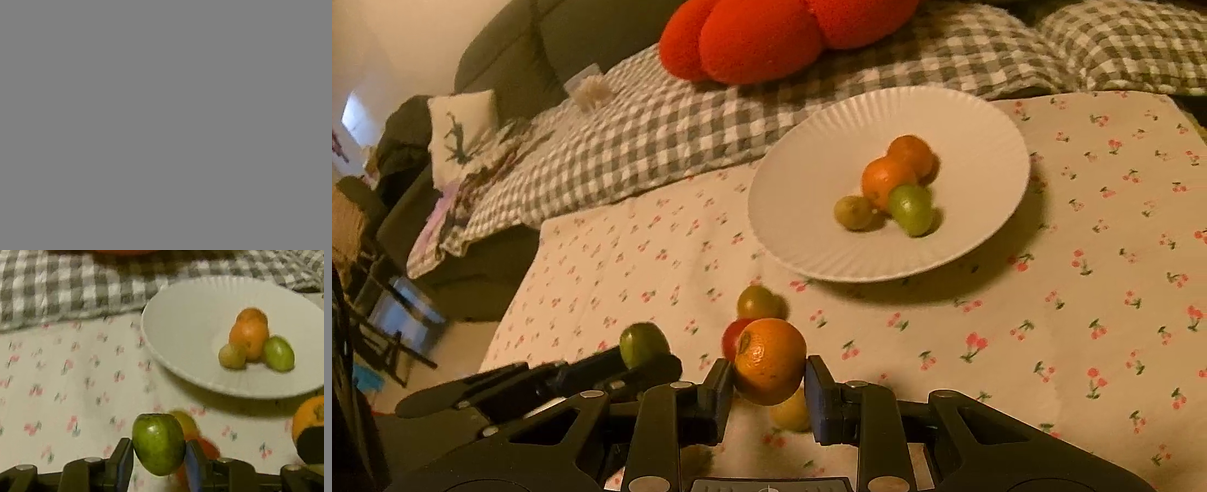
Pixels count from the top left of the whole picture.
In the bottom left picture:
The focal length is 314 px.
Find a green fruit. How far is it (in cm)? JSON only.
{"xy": [159, 444], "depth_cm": 14.3}
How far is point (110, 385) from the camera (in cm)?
29.6
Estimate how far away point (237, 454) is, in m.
0.238
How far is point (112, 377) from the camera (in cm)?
30.4
